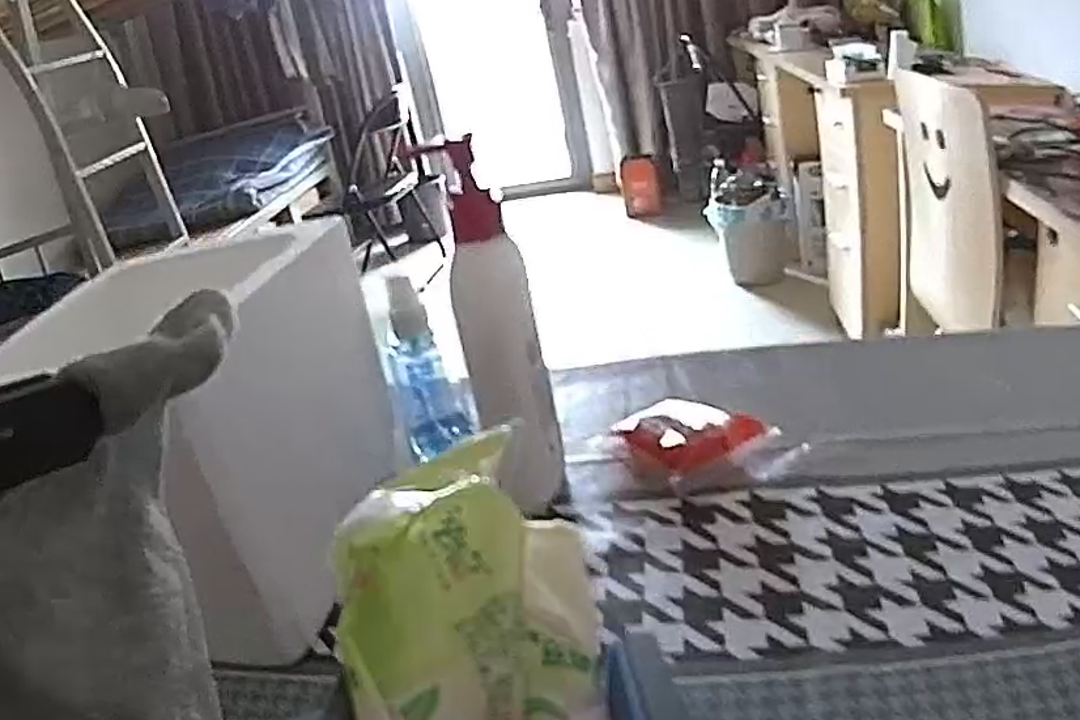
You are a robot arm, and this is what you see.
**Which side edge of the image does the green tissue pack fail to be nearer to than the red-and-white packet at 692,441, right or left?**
right

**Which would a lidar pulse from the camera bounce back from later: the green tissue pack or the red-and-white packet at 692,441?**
the red-and-white packet

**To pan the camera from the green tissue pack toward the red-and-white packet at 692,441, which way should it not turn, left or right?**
left

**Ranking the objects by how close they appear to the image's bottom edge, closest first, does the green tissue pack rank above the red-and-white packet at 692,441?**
yes

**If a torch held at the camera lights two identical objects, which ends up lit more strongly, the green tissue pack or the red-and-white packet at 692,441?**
the green tissue pack

